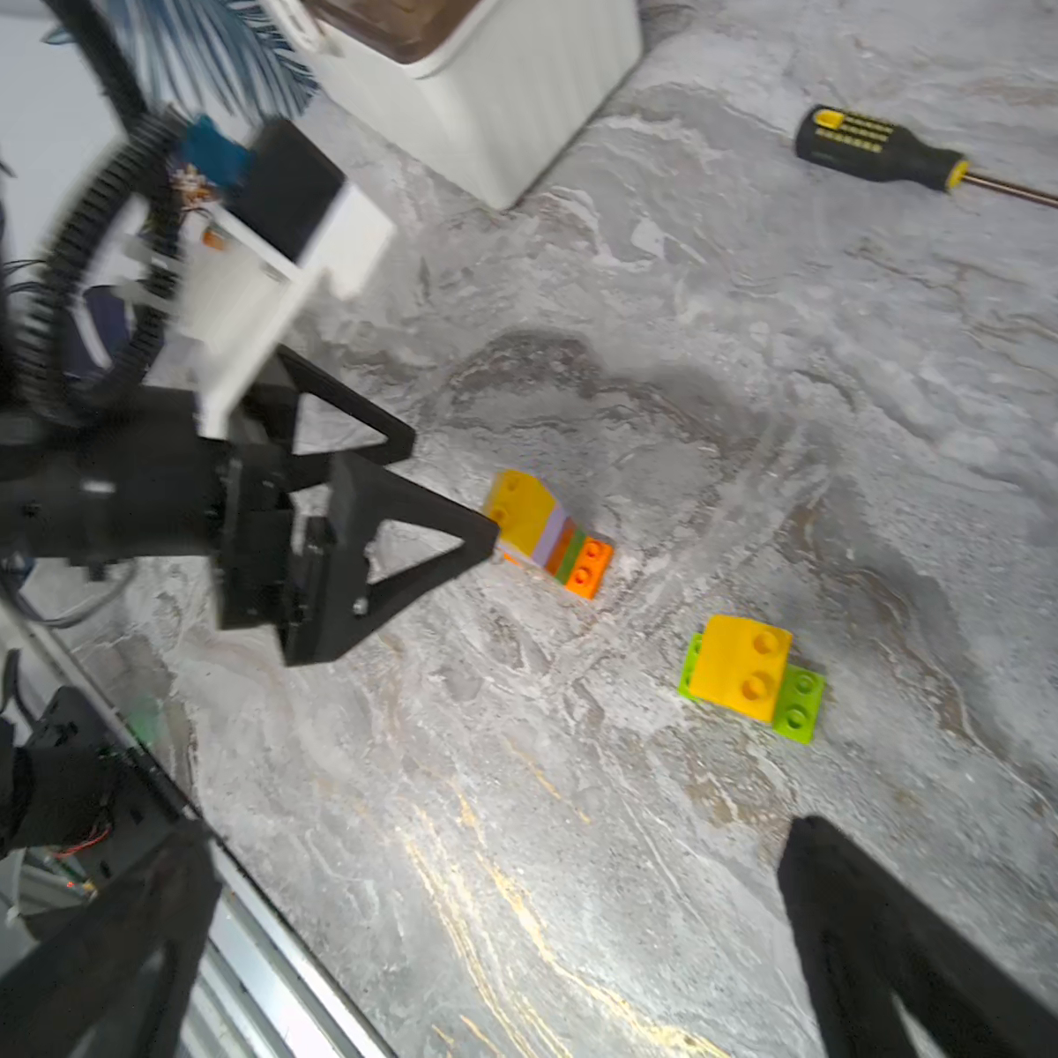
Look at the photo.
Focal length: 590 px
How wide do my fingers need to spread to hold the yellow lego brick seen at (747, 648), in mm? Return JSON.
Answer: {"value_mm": 32}
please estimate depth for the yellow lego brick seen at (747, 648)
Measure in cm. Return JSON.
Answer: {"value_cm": 22.1}
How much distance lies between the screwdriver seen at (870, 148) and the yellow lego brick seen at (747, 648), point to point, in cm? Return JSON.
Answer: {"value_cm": 30.6}
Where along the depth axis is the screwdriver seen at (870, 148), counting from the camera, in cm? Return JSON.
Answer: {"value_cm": 34.9}
